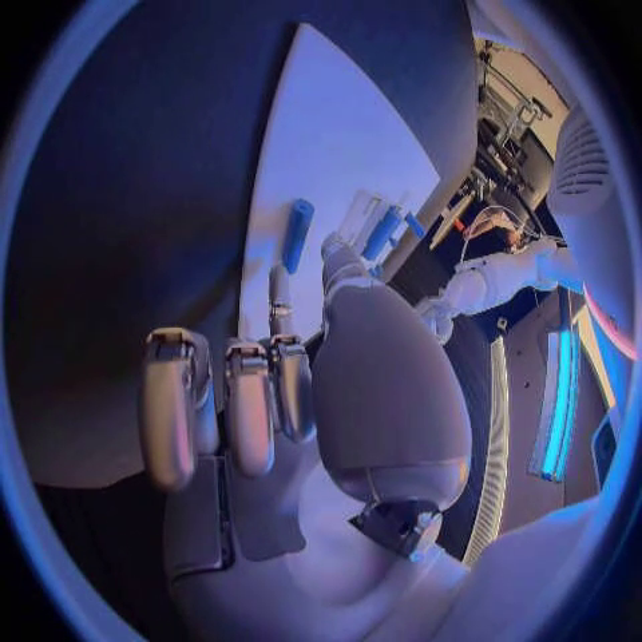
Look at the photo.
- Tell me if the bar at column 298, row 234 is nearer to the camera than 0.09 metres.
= No
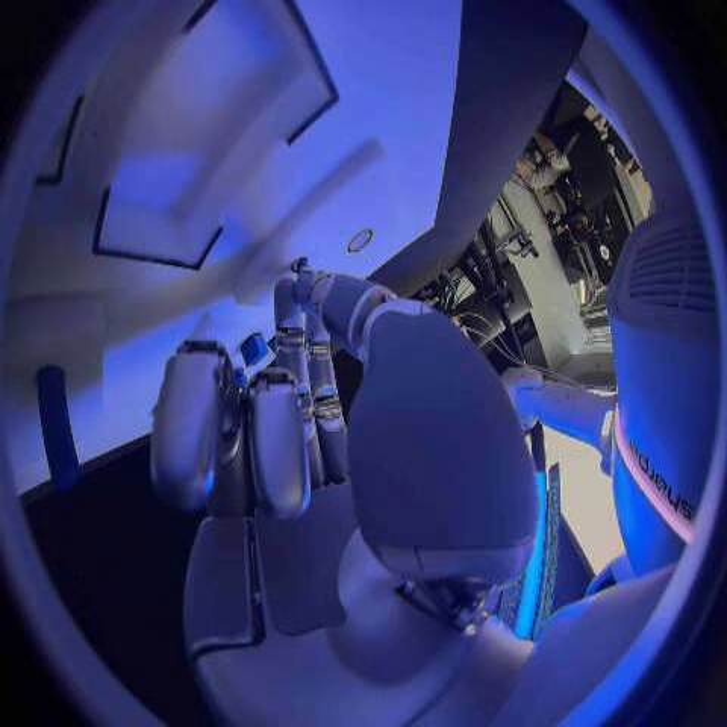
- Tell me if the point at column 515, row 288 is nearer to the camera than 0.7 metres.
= No
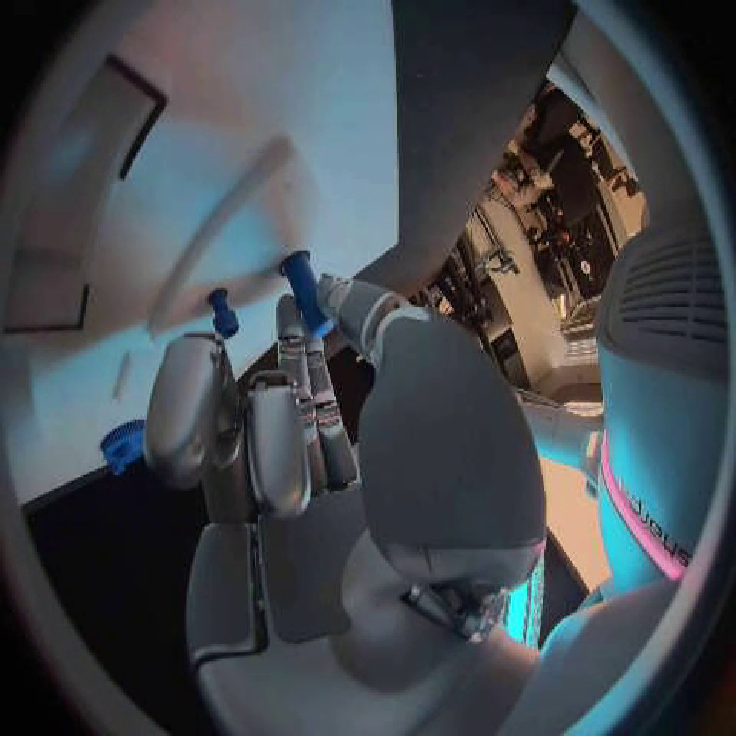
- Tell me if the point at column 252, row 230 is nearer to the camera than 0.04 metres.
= No
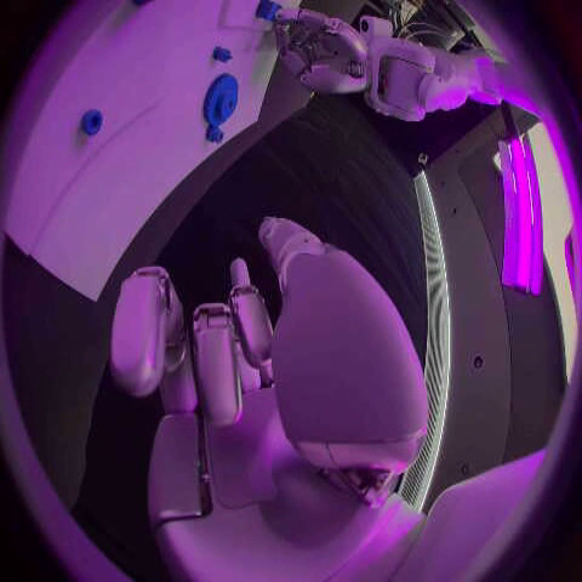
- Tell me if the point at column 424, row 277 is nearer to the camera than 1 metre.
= No
